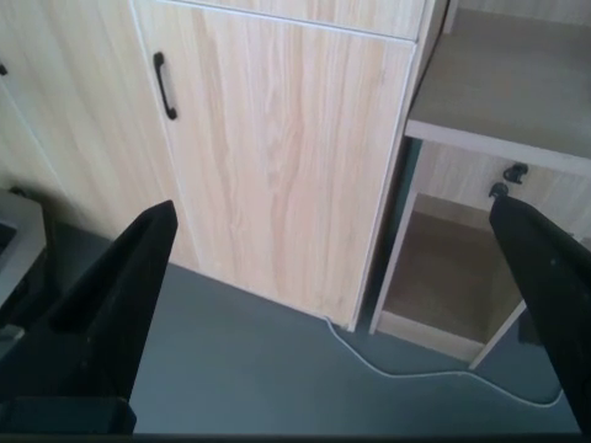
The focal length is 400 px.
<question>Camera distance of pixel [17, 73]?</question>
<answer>Roughly 836 millimetres</answer>
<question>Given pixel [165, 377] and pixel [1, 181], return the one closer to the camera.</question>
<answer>Pixel [165, 377]</answer>
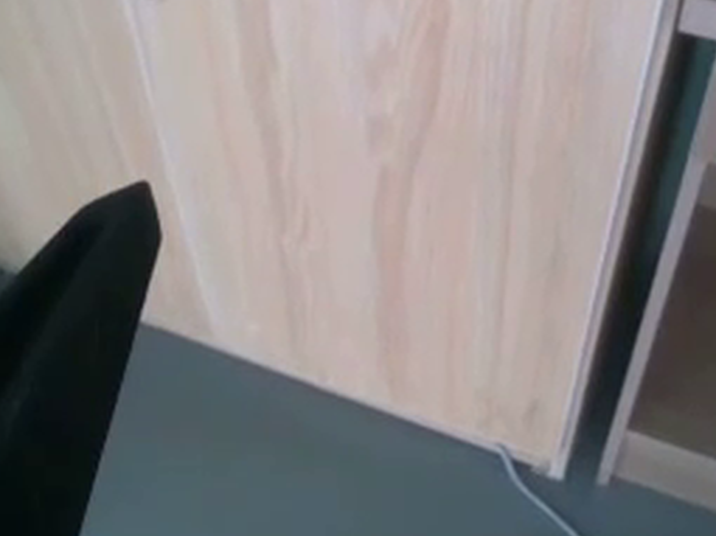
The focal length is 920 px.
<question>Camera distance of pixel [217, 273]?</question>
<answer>Roughly 1024 millimetres</answer>
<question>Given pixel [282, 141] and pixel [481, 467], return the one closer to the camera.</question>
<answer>Pixel [282, 141]</answer>
